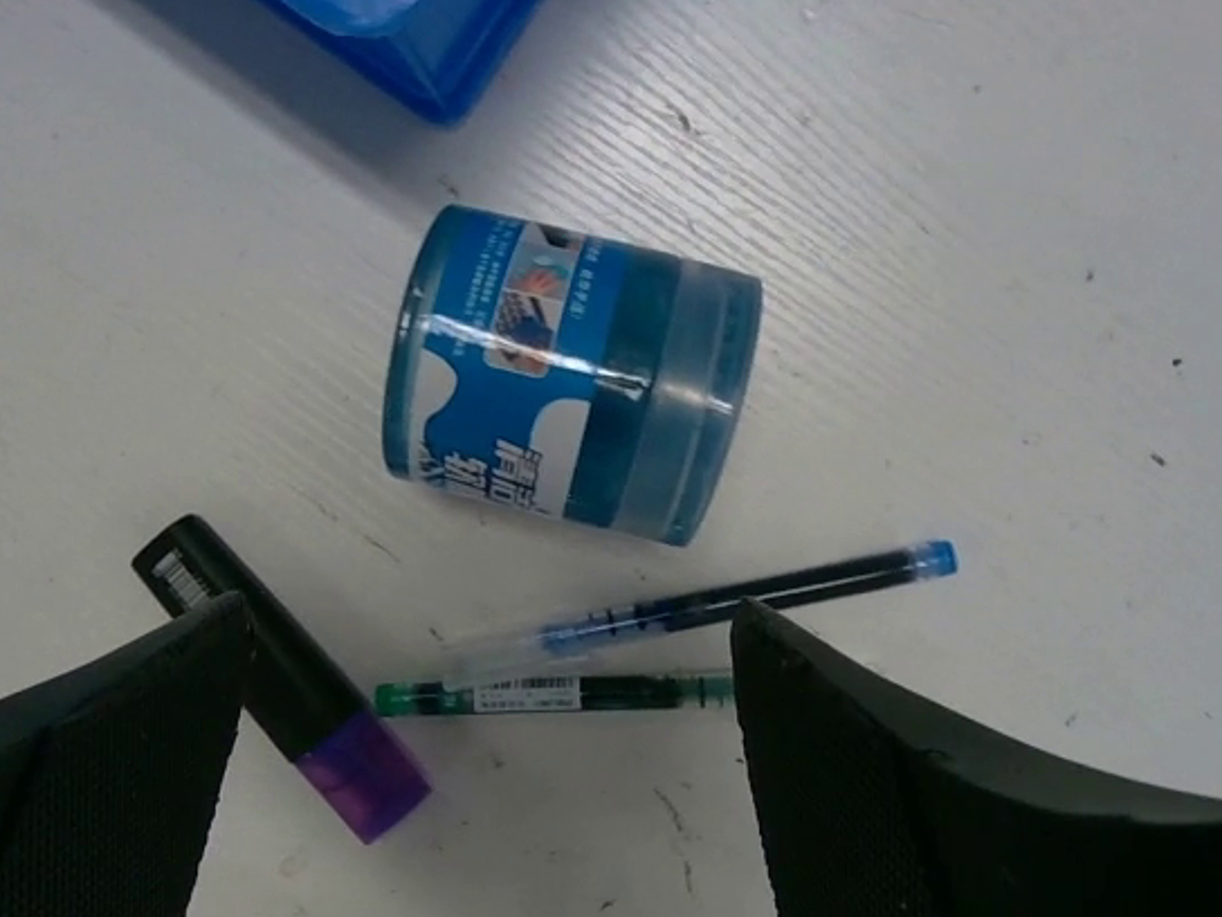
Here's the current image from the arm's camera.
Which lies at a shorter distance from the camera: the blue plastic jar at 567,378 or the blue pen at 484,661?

the blue plastic jar

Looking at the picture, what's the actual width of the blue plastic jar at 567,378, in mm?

70 mm

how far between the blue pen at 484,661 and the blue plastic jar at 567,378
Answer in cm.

10.7 cm

